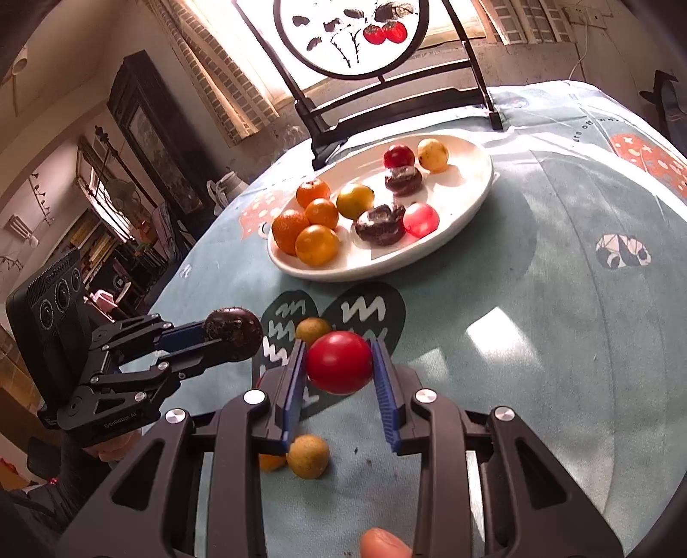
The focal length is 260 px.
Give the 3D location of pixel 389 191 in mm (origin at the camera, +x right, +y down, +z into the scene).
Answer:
(56, -102, 290)

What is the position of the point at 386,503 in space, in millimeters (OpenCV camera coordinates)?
(24, 118, 101)

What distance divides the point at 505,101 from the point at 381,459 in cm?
58.4

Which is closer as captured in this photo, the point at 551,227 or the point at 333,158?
the point at 551,227

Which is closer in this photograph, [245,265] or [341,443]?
[341,443]

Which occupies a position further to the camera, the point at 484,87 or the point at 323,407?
the point at 484,87

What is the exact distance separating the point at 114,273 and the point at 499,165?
15.208 feet

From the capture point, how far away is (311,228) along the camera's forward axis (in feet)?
0.778

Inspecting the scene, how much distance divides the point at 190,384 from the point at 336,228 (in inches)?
9.43

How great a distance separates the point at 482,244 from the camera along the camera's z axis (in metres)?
0.183

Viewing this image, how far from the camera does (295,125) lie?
112.7cm

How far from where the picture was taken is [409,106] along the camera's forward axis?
1.293 ft

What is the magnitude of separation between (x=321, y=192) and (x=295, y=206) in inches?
1.76

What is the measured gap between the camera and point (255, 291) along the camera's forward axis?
0.294m

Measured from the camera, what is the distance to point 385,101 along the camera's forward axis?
910 mm

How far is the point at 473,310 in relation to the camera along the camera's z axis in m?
0.153

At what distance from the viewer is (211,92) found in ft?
2.843

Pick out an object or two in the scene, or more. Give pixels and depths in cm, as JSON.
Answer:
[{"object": "blue tablecloth", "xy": [558, 344], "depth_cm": 10.6}, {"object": "red tomato", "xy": [338, 362], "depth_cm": 10.8}, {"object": "orange", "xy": [272, 462], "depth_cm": 13.0}, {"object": "small yellow-brown fruit", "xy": [307, 456], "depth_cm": 12.3}]
